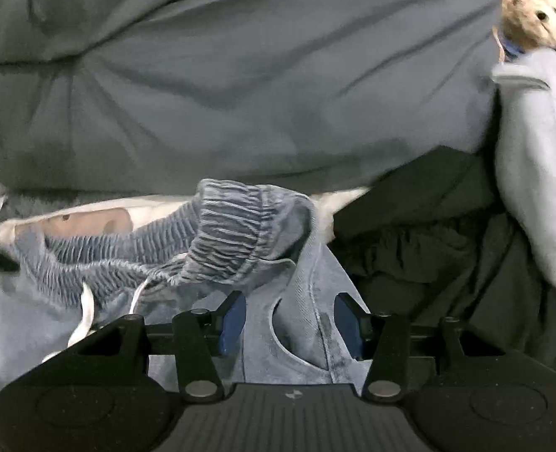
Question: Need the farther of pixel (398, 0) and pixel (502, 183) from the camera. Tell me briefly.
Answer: For pixel (398, 0) versus pixel (502, 183), the deeper object is pixel (502, 183).

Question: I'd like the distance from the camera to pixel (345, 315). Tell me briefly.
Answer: The z-distance from the camera to pixel (345, 315) is 0.108 m.

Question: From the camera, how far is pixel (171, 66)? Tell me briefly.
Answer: Pixel (171, 66) lies at roughly 0.270 m from the camera.

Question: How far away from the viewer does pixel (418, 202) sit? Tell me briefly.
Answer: Pixel (418, 202) lies at roughly 0.263 m from the camera.

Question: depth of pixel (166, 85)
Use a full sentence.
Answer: From the look of it, pixel (166, 85) is 0.283 m from the camera.

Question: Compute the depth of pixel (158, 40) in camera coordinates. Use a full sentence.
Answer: Seen from the camera, pixel (158, 40) lies at a depth of 0.251 m.

